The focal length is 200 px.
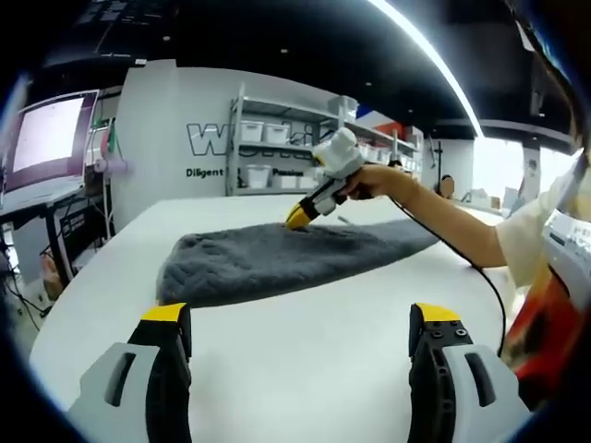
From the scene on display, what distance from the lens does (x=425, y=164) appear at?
15.420ft

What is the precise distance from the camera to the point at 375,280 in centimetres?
23.7

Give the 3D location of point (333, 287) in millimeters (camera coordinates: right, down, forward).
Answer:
(41, 79, 222)

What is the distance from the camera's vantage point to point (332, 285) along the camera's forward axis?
0.23 meters

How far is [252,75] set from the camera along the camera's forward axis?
236.6 centimetres

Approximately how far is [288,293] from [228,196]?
2577mm

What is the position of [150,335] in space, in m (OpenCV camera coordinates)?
(-0.073, 0.056, 0.063)

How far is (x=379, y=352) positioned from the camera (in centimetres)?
12.0

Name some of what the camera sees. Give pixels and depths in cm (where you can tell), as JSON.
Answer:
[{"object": "black cable", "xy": [500, 300]}, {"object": "grey textured towel", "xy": [277, 264], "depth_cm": 23.0}, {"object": "white table", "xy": [305, 360], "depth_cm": 11.7}]

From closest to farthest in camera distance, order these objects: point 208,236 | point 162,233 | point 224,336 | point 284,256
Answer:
1. point 224,336
2. point 284,256
3. point 208,236
4. point 162,233

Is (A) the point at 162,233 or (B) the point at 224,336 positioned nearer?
(B) the point at 224,336

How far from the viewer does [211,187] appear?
2.50 metres

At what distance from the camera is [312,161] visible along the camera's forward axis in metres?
3.26

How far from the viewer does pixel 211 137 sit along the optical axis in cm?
234.6

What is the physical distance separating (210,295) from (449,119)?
5.82 meters

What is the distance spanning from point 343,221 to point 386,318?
1.356 ft

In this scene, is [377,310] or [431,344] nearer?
[431,344]

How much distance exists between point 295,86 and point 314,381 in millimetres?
3583
